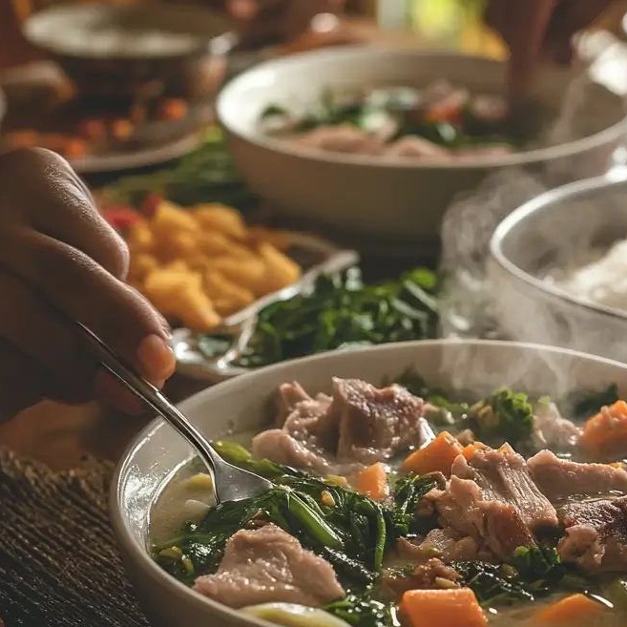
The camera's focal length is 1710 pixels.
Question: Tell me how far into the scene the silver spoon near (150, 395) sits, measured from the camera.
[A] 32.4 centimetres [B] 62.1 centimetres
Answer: [B]

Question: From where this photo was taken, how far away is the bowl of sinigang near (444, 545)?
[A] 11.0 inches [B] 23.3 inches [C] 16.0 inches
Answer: [B]

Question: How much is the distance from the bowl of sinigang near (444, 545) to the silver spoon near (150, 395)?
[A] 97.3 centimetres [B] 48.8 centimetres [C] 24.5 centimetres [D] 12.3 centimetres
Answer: [D]

